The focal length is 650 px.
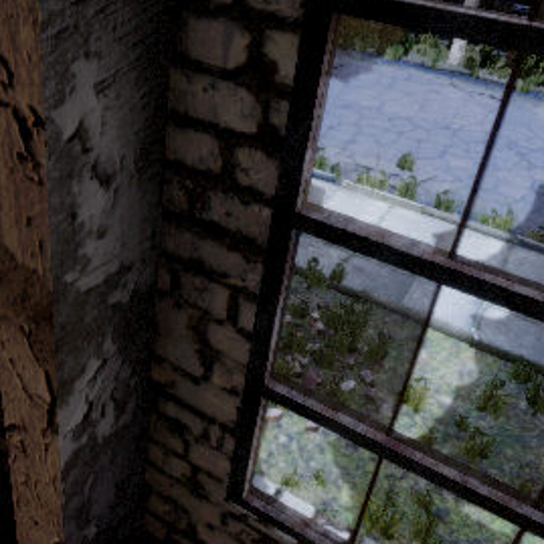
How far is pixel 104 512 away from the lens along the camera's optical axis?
4032 mm

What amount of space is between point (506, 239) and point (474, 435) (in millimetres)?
4891

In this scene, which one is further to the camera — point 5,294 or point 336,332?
point 336,332

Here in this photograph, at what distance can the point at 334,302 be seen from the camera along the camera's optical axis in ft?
27.4

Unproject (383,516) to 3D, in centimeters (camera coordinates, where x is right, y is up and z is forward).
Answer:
(95, -217, 613)

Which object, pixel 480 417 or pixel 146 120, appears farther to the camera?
pixel 480 417

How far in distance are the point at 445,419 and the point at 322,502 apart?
1938 millimetres

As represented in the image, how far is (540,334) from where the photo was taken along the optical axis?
30.1ft

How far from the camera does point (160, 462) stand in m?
4.28

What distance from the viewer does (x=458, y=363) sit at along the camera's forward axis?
8.43m

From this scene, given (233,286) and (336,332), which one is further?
(336,332)

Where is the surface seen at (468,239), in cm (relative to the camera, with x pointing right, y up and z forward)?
(313, 57, 1104)

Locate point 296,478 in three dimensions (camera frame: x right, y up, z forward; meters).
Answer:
(0.20, -2.01, 6.60)

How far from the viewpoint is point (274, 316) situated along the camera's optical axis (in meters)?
3.28

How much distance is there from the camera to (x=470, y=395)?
26.2 ft

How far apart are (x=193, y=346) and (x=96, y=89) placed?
166cm

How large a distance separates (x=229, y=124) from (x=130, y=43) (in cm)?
57

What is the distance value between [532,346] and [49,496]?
708cm

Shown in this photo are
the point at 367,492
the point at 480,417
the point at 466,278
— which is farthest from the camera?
the point at 480,417

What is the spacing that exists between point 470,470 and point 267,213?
157cm

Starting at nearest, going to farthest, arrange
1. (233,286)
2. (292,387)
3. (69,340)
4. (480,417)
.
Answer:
(69,340) → (233,286) → (292,387) → (480,417)

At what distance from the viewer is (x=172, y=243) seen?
3.33 meters

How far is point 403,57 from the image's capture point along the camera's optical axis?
1935 centimetres
